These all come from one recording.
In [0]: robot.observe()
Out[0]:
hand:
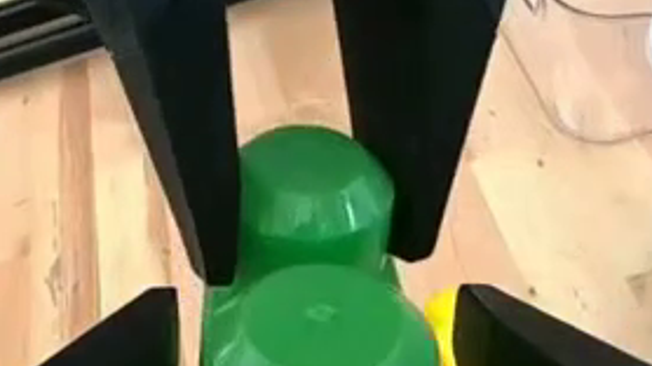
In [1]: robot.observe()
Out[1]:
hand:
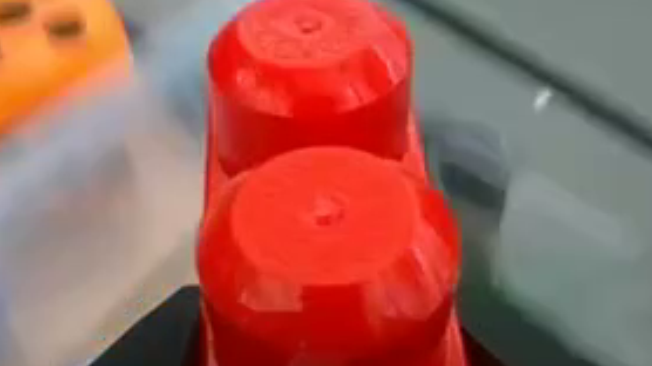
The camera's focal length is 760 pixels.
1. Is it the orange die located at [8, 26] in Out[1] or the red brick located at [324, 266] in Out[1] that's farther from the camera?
The orange die
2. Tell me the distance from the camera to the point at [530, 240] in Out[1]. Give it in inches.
54.1 inches
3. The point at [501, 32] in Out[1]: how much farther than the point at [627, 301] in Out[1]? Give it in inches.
17.2 inches
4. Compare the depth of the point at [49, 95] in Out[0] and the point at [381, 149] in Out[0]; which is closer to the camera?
The point at [381, 149] in Out[0]
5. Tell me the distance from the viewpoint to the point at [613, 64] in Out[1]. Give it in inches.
69.1 inches
